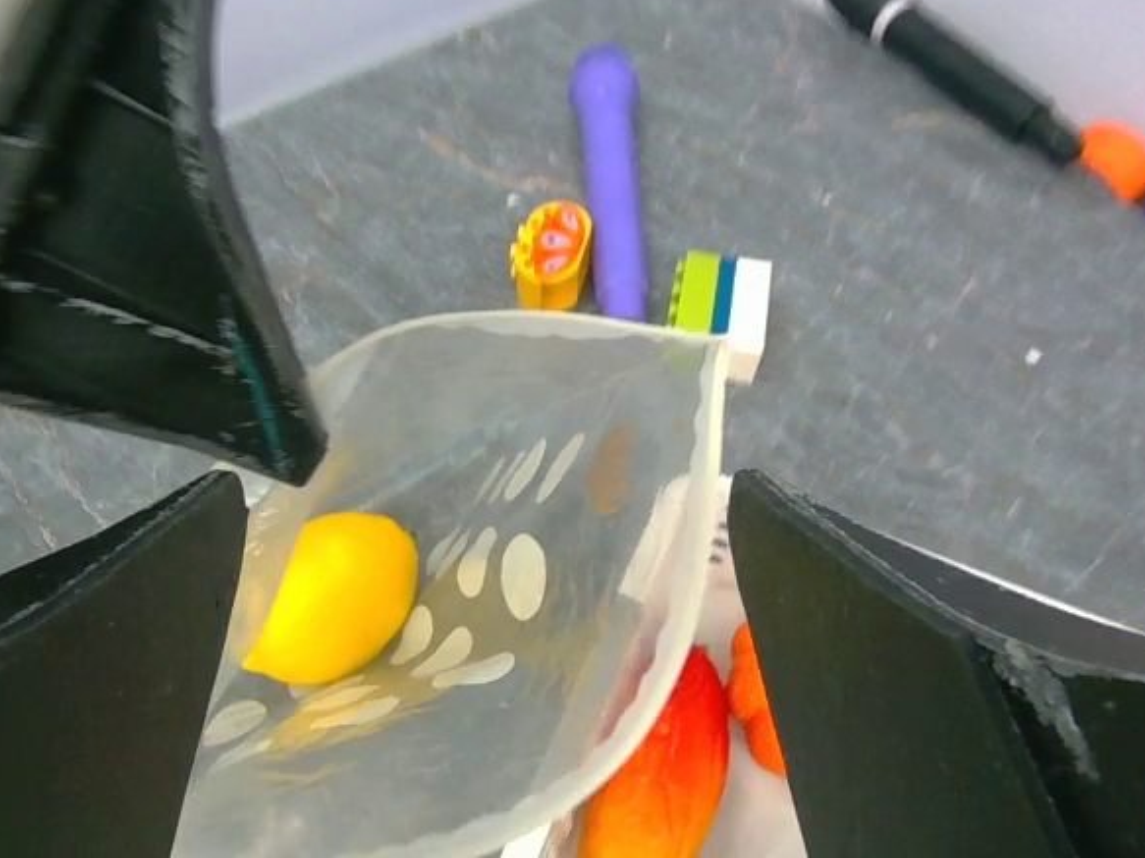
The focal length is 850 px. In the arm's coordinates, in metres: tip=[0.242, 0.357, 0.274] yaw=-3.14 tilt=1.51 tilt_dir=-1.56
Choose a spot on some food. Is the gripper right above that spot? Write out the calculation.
Food: at (344, 593)
Spot straight below the gripper: (515, 787)
Offset right in the picture ≈ -0.070 m
Offset up in the picture ≈ 0.064 m
Picture right, in the arm's axes = (cos(yaw), sin(yaw)) = (cos(-3.14), sin(-3.14)) = (-1.000, -0.002)
Picture up, in the arm's axes = (-sin(yaw), cos(yaw)) = (0.002, -1.000)
Move = offset right × picture right + offset up × picture up = -0.070 × (-1.000, -0.002) + 0.064 × (0.002, -1.000) = (0.070, -0.064) m
New position = tip + move = (0.242, 0.357) + (0.070, -0.064) = (0.312, 0.293) m
Distance to move = √(0.070² + (-0.064)²) = 0.095 m
Lined up (within 0.02 m)? 0.095 ≥ 0.02, so no
